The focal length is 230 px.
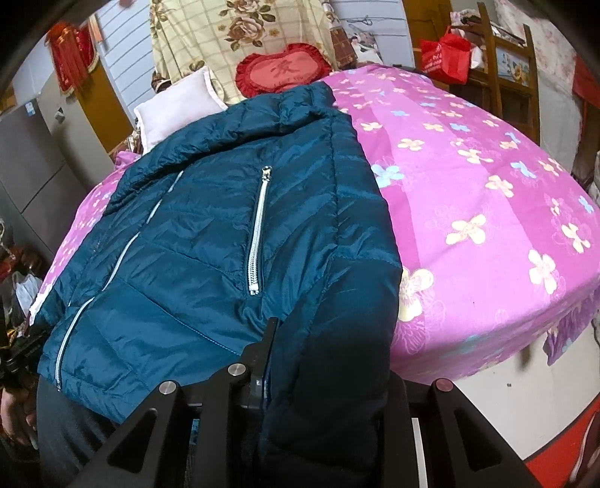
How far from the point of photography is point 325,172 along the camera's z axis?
0.649 feet

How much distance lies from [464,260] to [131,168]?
0.622 meters

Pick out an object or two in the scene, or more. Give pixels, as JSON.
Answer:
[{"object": "wooden chair", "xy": [506, 60]}]

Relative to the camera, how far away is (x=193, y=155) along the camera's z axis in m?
0.324

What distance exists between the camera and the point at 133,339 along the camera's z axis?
5.07 inches

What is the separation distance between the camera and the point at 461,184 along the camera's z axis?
0.180 m

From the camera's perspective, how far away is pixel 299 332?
0.097 meters

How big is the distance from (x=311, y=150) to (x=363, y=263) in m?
0.169

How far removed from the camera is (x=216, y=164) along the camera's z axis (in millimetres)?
287

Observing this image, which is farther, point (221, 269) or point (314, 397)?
point (221, 269)

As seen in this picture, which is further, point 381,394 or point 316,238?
point 316,238

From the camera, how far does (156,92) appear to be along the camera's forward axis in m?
0.747

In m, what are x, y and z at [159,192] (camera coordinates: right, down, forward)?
(-0.234, -0.122, 0.314)

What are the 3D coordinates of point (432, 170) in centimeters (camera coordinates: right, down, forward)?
(13.9, -10.2, 20.3)

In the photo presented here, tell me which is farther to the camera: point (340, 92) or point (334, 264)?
point (340, 92)

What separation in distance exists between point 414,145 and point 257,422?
12.54 inches

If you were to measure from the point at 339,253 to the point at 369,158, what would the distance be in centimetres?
16.9

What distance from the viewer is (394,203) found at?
0.186 meters
